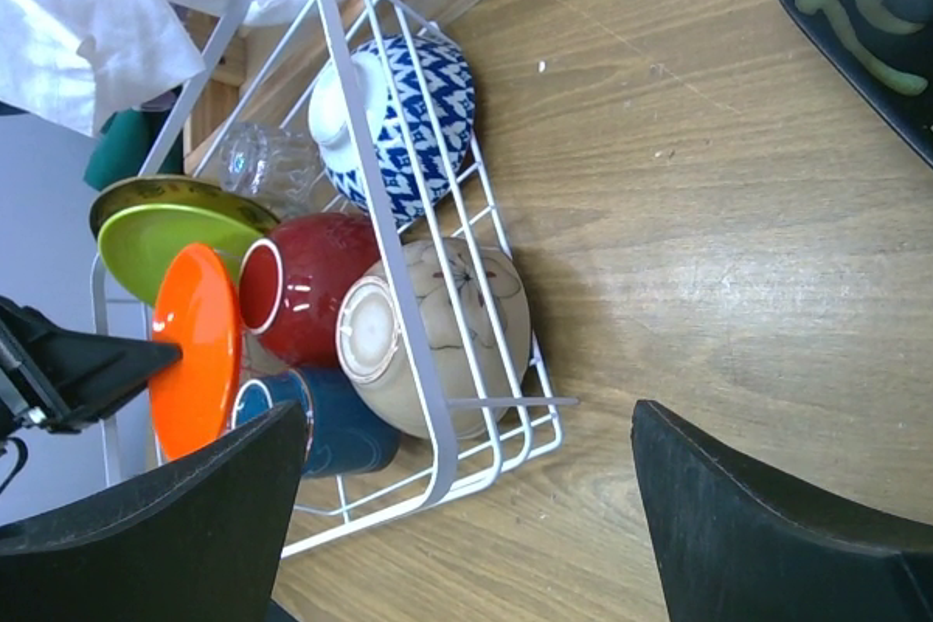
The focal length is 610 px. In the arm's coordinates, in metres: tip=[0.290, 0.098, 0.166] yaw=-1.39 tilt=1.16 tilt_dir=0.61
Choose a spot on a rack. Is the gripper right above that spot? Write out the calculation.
Rack: pixel (441, 470)
Going straight down, the gripper lands at: (728, 405)
Offset right in the picture ~ -0.054 m
Offset up in the picture ~ -0.021 m
Picture right, in the arm's axes = (cos(yaw), sin(yaw)) = (cos(-1.39), sin(-1.39)) = (0.180, -0.984)
Picture up, in the arm's axes = (-sin(yaw), cos(yaw)) = (0.984, 0.180)
Move = offset right * picture right + offset up * picture up = -0.054 * (0.180, -0.984) + (-0.021) * (0.984, 0.180) = (-0.030, 0.049) m
Goal = tip + move = (0.290, 0.098) + (-0.030, 0.049) = (0.260, 0.147) m
Distance to move = sqrt((-0.030)**2 + 0.049**2) = 0.057 m
Lined up (within 0.02 m)? 0.057 >= 0.02, so no
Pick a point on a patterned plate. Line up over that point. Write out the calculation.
Patterned plate: pixel (868, 13)
Going straight down, the gripper lands at: (728, 405)
Offset right in the picture ~ 0.067 m
Offset up in the picture ~ 0.135 m
Picture right, in the arm's axes = (cos(yaw), sin(yaw)) = (cos(-1.39), sin(-1.39)) = (0.180, -0.984)
Picture up, in the arm's axes = (-sin(yaw), cos(yaw)) = (0.984, 0.180)
Move = offset right * picture right + offset up * picture up = 0.067 * (0.180, -0.984) + 0.135 * (0.984, 0.180) = (0.145, -0.042) m
Goal = tip + move = (0.290, 0.098) + (0.145, -0.042) = (0.435, 0.056) m
Distance to move = sqrt(0.145**2 + (-0.042)**2) = 0.151 m
Already lined up (within 0.02 m)? 0.151 >= 0.02, so no
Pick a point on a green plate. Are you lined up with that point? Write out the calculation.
Green plate: pixel (140, 241)
Going straight down, the gripper lands at: (728, 405)
Offset right in the picture ~ -0.381 m
Offset up in the picture ~ 0.125 m
Picture right, in the arm's axes = (cos(yaw), sin(yaw)) = (cos(-1.39), sin(-1.39)) = (0.180, -0.984)
Picture up, in the arm's axes = (-sin(yaw), cos(yaw)) = (0.984, 0.180)
Move = offset right * picture right + offset up * picture up = -0.381 * (0.180, -0.984) + 0.125 * (0.984, 0.180) = (0.054, 0.397) m
Goal = tip + move = (0.290, 0.098) + (0.054, 0.397) = (0.344, 0.495) m
Distance to move = sqrt(0.054**2 + 0.397**2) = 0.401 m
Lined up (within 0.02 m)? 0.401 >= 0.02, so no
